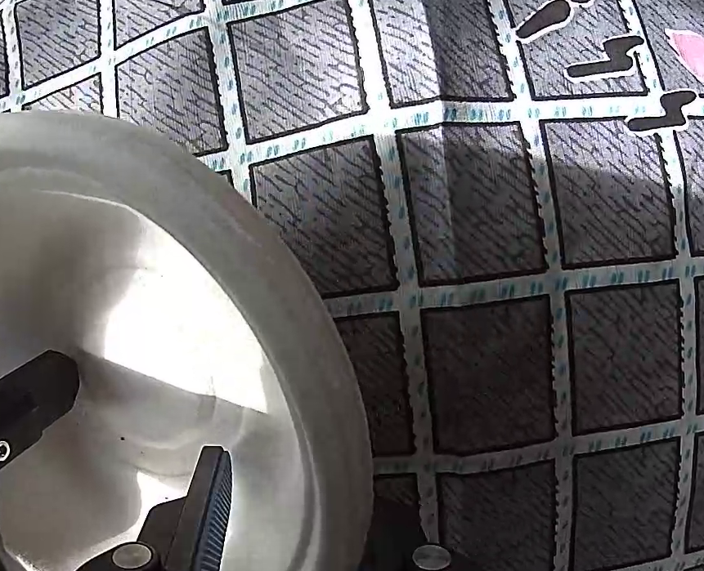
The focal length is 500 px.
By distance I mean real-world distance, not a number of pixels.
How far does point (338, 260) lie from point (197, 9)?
92 mm

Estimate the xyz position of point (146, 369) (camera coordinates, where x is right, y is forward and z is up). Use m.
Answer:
(-0.057, 0.130, -0.023)

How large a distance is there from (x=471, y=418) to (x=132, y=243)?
4.12 inches

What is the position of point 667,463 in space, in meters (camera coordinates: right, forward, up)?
(0.106, 0.133, -0.054)

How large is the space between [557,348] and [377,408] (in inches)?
2.17

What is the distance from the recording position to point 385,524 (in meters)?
0.09

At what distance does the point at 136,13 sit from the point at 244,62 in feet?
0.15

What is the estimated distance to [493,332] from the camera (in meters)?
0.14

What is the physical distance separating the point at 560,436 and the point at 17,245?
0.528 ft

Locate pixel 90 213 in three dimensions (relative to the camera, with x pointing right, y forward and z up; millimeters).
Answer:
(-62, 109, 18)

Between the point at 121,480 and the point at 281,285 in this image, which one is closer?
the point at 281,285

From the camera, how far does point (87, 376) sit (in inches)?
5.15

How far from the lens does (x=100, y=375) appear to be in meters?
0.13

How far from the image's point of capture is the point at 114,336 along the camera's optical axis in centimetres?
12.8

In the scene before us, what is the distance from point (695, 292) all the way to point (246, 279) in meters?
0.13

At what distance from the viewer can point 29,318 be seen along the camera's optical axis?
0.12 metres

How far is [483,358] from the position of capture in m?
0.14

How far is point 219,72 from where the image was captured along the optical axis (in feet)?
0.45

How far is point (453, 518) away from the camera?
0.14 meters

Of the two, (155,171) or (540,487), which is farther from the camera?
(540,487)

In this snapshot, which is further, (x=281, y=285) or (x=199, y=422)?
(x=199, y=422)
